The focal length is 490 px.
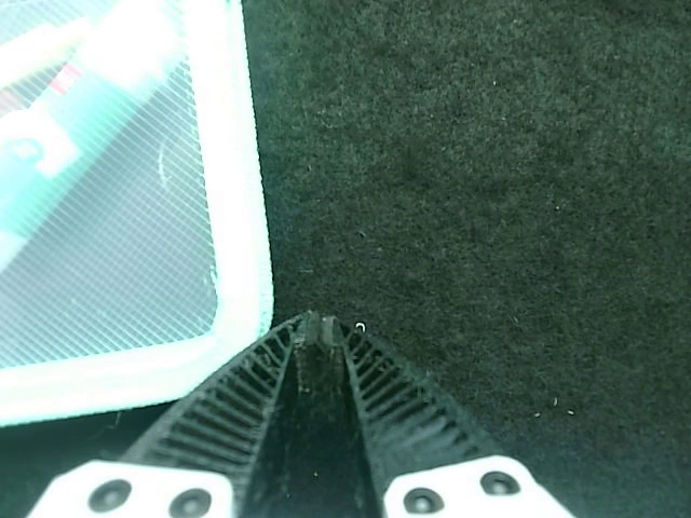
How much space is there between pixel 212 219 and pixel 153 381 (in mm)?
46

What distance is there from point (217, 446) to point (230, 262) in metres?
0.058

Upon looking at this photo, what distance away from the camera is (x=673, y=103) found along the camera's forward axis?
14.0cm

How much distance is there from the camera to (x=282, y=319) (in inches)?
5.36

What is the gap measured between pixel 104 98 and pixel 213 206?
52 millimetres

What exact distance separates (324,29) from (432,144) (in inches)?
1.89

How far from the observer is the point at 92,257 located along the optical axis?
0.136m

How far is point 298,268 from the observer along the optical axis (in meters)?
0.139

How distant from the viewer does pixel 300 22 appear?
149 millimetres

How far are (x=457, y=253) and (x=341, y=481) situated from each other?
0.223 ft

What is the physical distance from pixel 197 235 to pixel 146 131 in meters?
0.039

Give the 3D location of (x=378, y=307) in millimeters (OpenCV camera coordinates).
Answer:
(10, 16, 137)

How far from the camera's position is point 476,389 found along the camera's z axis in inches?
5.25

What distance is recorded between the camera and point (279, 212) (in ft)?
0.466

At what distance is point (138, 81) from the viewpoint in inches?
5.82

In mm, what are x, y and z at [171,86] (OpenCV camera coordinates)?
(-51, -49, 148)

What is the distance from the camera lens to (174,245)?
13.4 centimetres

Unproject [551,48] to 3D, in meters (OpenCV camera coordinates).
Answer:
(0.061, -0.059, 0.144)
